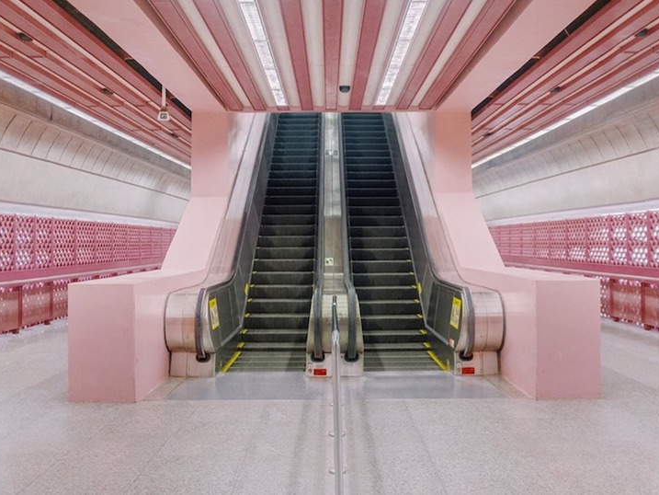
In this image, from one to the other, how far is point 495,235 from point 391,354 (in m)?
10.3

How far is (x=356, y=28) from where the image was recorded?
13.0 ft

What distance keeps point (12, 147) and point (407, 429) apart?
7.55m

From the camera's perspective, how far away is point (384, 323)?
18.1 ft

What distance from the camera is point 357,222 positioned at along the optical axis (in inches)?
285

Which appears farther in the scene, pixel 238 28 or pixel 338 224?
pixel 338 224

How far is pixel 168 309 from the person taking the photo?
4254mm

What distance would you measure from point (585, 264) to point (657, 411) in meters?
5.58

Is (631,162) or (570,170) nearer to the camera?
(631,162)

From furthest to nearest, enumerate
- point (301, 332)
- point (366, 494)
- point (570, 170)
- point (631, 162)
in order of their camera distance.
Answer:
1. point (570, 170)
2. point (631, 162)
3. point (301, 332)
4. point (366, 494)

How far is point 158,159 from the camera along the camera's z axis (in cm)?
1181

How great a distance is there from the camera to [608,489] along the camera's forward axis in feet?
7.63

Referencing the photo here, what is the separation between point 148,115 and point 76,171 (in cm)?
369

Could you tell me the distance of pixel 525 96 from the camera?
562 cm

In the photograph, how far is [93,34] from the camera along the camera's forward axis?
4039 mm

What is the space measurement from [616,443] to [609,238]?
19.2 feet

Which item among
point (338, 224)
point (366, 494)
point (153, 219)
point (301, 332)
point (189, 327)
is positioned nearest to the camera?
point (366, 494)

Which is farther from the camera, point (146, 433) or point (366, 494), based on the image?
point (146, 433)

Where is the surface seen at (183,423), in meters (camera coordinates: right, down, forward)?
(-1.05, 1.26, 3.22)

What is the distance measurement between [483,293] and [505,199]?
33.9ft

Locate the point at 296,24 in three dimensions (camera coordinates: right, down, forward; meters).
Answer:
(-0.28, -1.91, 3.84)

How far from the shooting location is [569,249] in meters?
9.08

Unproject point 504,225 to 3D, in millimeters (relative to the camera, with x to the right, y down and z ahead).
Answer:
(5187, -640, 13246)
